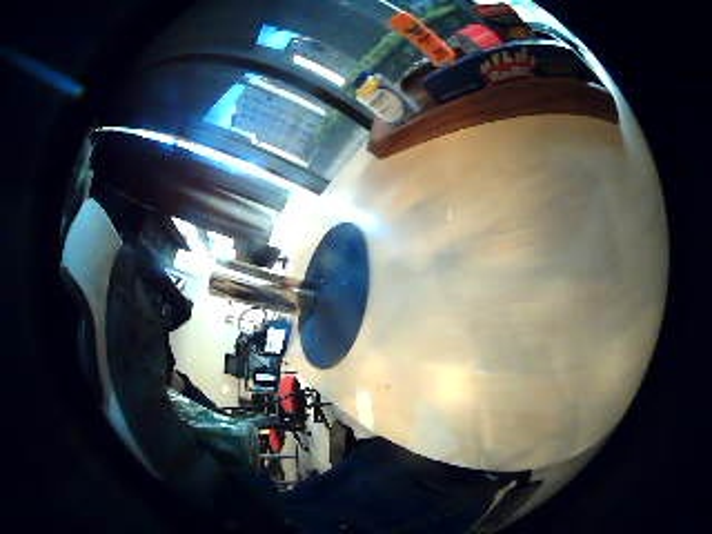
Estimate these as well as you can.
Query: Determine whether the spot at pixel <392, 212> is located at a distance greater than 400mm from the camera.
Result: no
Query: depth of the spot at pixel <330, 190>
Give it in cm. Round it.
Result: approximately 55cm
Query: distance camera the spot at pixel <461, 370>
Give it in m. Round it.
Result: approximately 0.11m
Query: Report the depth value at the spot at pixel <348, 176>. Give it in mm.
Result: approximately 469mm
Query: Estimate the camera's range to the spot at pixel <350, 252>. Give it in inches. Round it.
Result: approximately 13in
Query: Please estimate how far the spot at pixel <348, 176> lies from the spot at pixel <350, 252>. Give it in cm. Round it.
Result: approximately 25cm
